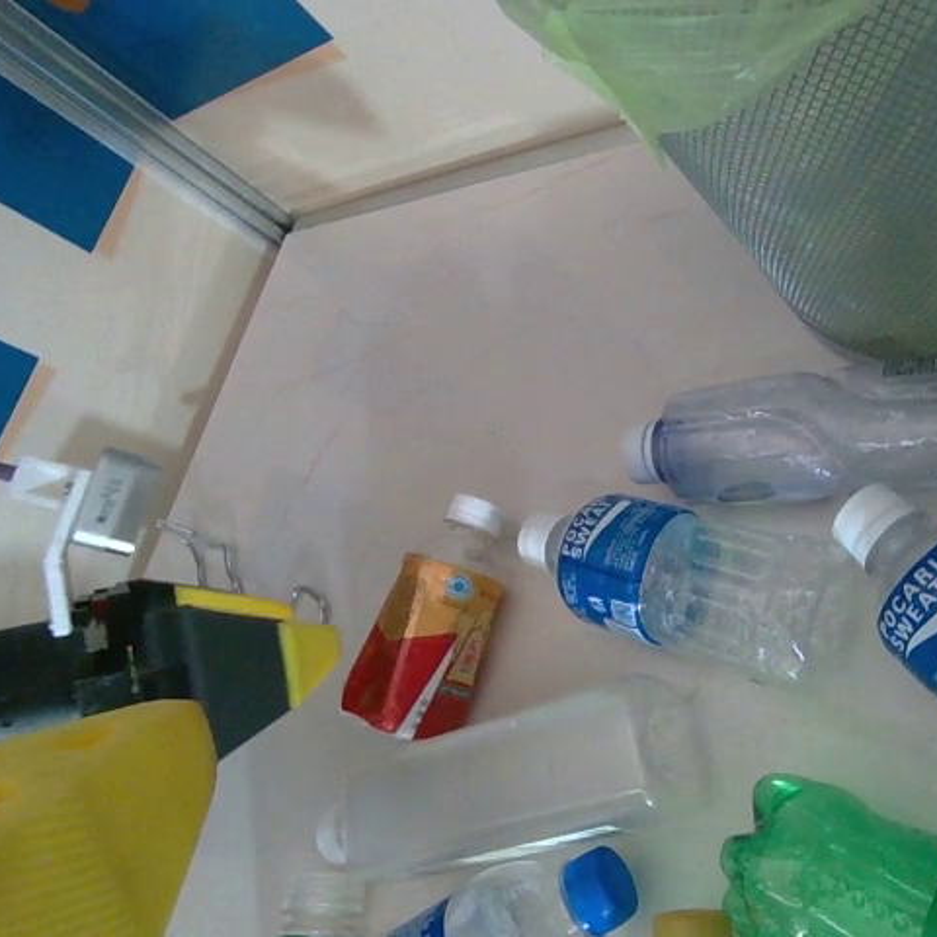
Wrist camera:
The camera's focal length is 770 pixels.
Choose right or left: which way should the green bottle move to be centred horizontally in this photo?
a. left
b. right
a. left
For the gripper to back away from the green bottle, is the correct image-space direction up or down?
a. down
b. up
b. up
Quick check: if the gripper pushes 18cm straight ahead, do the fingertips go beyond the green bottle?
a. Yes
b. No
a. Yes
